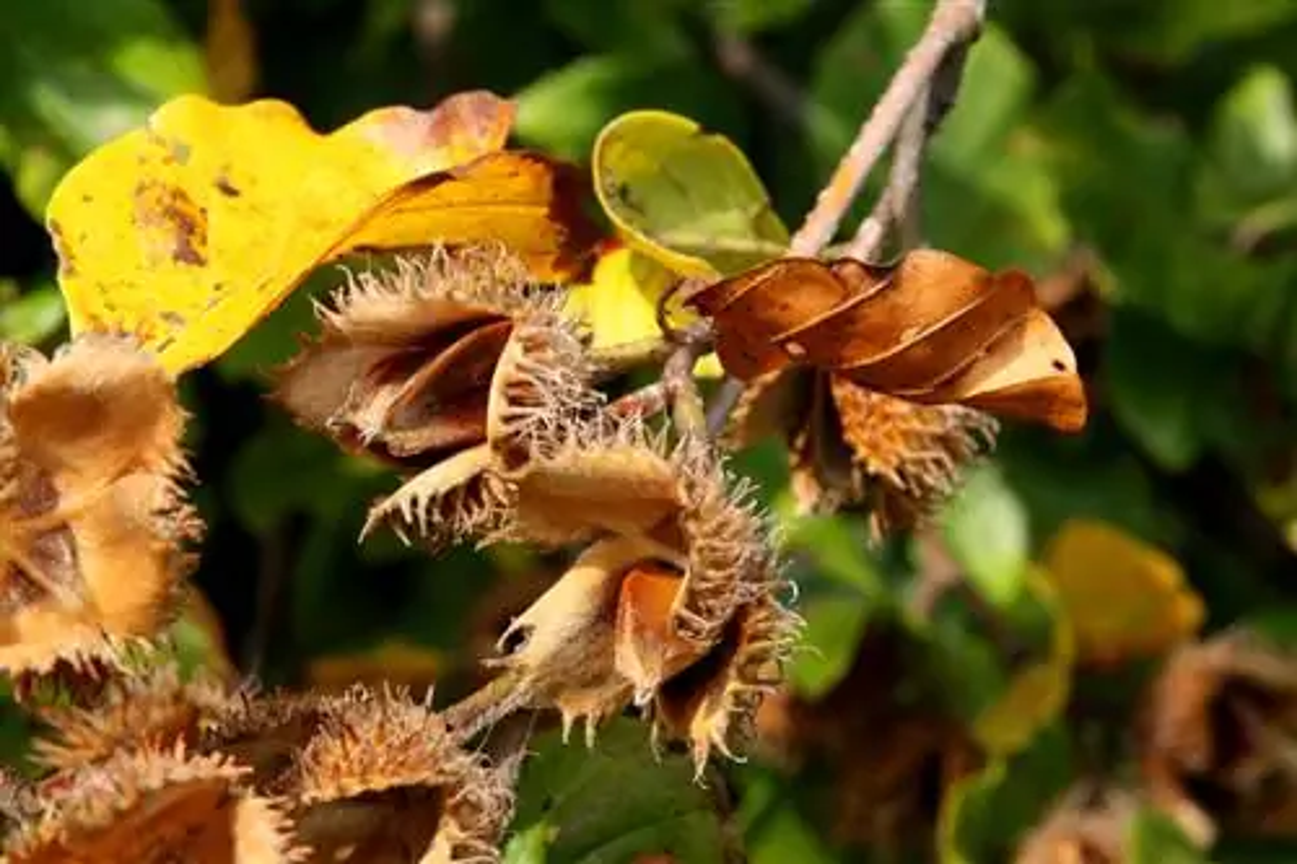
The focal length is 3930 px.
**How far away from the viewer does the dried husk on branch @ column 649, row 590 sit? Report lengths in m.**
0.330 meters.

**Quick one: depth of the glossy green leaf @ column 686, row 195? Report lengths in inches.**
15.0 inches.

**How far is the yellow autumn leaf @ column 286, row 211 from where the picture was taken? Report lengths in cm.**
36.5 centimeters.

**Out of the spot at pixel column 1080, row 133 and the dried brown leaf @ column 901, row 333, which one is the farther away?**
The spot at pixel column 1080, row 133.

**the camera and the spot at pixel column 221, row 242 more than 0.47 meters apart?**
No.

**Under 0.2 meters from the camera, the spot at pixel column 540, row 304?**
No.

